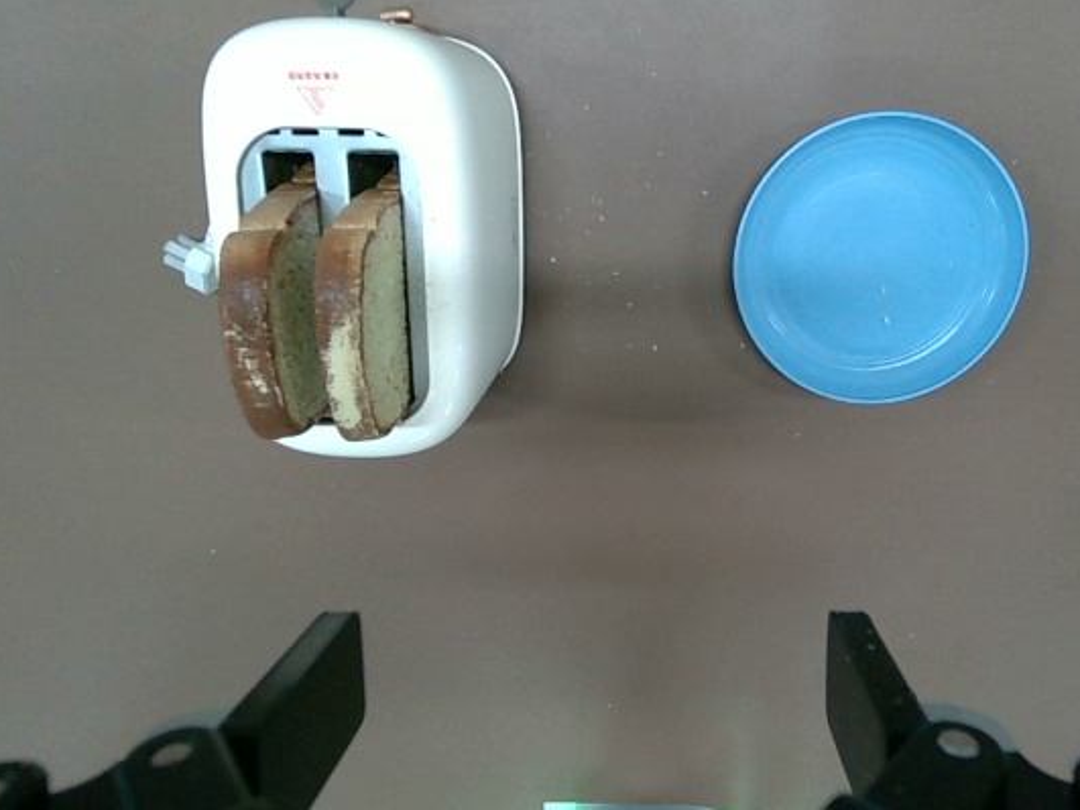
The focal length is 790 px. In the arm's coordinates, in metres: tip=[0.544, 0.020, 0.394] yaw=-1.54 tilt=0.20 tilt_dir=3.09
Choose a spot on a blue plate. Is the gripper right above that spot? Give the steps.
Blue plate: at (881, 245)
Where the gripper would land: (641, 254)
Error right in the picture ~ 0.167 m
Error up in the picture ~ 0.005 m
Picture right, in the arm's axes = (cos(yaw), sin(yaw)) = (cos(-1.54), sin(-1.54)) = (0.031, -1.000)
Picture up, in the arm's axes = (-sin(yaw), cos(yaw)) = (1.000, 0.031)
Move = error right * picture right + error up * picture up = 0.167 * (0.031, -1.000) + 0.005 * (1.000, 0.031) = (0.010, -0.167) m
New position = tip + move = (0.544, 0.020) + (0.010, -0.167) = (0.554, -0.147) m
Length of the move = sqrt(0.010**2 + (-0.167)**2) = 0.167 m
Lined up (within 0.02 m)? 0.167 >= 0.02, so no
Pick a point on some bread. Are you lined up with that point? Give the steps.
Bread: at (267, 259)
Where the gripper would land: (641, 254)
Error right in the picture ~ -0.151 m
Error up in the picture ~ 0.044 m
Picture right, in the arm's axes = (cos(yaw), sin(yaw)) = (cos(-1.54), sin(-1.54)) = (0.031, -1.000)
Picture up, in the arm's axes = (-sin(yaw), cos(yaw)) = (1.000, 0.031)
Move = error right * picture right + error up * picture up = -0.151 * (0.031, -1.000) + 0.044 * (1.000, 0.031) = (0.039, 0.152) m
New position = tip + move = (0.544, 0.020) + (0.039, 0.152) = (0.583, 0.172) m
Length of the move = sqrt(0.039**2 + 0.152**2) = 0.157 m
Lined up (within 0.02 m)? 0.157 >= 0.02, so no
